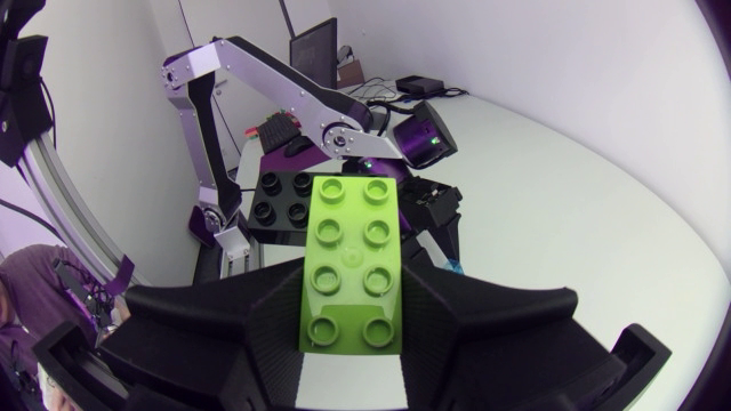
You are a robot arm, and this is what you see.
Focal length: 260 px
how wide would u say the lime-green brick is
Close to 0.034 m.

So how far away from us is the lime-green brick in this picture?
About 0.093 m.

